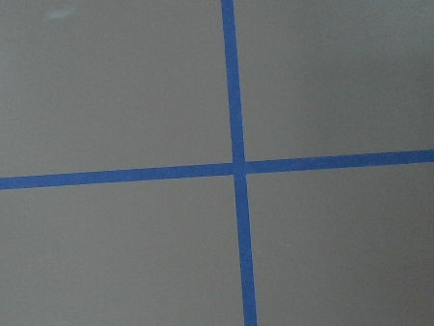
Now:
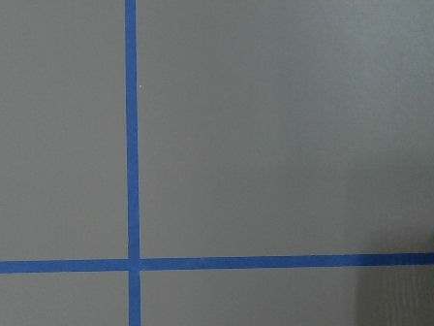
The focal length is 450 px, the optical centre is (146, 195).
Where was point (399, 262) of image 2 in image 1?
out of view
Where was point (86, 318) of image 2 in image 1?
[192, 225]
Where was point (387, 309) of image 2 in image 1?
out of view
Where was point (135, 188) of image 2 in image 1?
[235, 88]
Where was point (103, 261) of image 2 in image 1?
[206, 166]
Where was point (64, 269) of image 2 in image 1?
[166, 176]
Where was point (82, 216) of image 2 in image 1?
[182, 121]
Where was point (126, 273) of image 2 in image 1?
[231, 177]
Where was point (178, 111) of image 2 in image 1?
[279, 1]
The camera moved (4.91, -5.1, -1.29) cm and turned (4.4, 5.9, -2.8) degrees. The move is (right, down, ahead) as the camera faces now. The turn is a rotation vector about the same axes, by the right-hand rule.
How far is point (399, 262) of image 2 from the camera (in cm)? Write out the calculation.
Same point in image 1: out of view, so can't triangulate
Depth: about 39.1 cm
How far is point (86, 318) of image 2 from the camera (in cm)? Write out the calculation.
Same point in image 1: (192, 225)
Lens distortion: small
Without the rotation = (192, 225) rotated by (-4.4, -5.9, 2.8) degrees = (143, 261)
Disparity in x = 143 - 86 = 57 px
Pixels from centre = 143 - 146 = -3 px
Depth = (focal length * move right - pixels from centre * move ahead) / disparity = (450 * 4.91 - (-3) * (-1.29)) / 57 = (2209.5 - 3.87) / 57 = 2205.63 / 57 = 38.7 cm
